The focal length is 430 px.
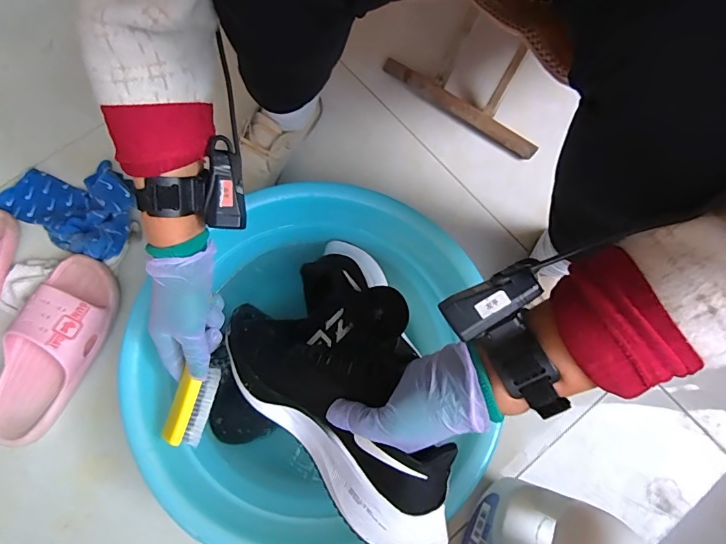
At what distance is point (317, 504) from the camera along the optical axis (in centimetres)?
48.5

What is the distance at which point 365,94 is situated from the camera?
2.301 feet

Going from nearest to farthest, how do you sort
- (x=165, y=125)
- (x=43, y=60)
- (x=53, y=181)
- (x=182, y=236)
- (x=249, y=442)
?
(x=165, y=125) < (x=182, y=236) < (x=249, y=442) < (x=53, y=181) < (x=43, y=60)

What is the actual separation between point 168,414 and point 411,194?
45.7 cm

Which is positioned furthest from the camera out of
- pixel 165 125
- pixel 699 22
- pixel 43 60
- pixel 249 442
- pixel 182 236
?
pixel 43 60

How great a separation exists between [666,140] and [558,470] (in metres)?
0.469

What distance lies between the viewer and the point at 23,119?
685 mm

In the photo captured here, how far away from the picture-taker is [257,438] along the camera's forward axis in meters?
0.519

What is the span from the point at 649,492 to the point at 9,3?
51.73 inches

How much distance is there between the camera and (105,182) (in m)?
0.596

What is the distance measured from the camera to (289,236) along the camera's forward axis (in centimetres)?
56.4

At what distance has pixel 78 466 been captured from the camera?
52.4cm

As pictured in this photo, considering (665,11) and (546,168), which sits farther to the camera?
(546,168)

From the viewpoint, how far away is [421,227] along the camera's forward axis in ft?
1.736

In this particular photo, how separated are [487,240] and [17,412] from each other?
68.5 centimetres

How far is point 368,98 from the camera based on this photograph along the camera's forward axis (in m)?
0.701

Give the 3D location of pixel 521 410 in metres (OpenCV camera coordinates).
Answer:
(0.113, 0.100, 0.325)

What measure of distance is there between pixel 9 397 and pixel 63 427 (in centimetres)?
8.0

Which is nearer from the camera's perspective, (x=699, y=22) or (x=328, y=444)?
(x=699, y=22)

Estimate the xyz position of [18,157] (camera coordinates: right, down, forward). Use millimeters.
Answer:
(-573, -190, 660)

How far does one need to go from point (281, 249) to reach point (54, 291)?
0.310 metres

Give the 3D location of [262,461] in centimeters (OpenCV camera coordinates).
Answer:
(-12.3, 23.0, 51.3)

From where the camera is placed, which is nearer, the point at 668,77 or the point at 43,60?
the point at 668,77
